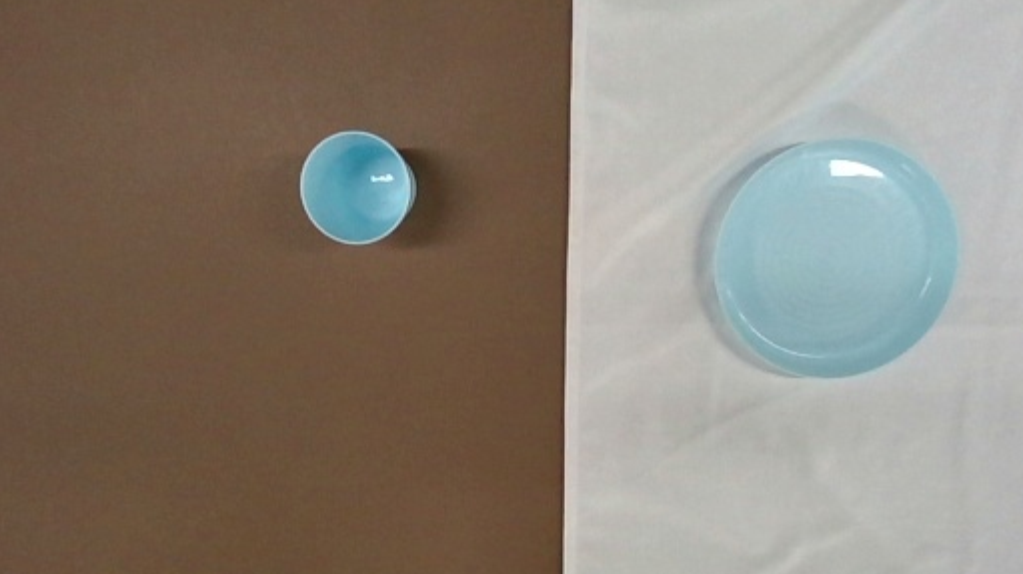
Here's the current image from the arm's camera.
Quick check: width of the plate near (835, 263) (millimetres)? about 186mm
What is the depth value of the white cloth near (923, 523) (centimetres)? about 64.1cm
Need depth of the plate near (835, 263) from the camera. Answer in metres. about 0.599m
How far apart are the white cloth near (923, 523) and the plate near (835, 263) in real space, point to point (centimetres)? about 23.5cm
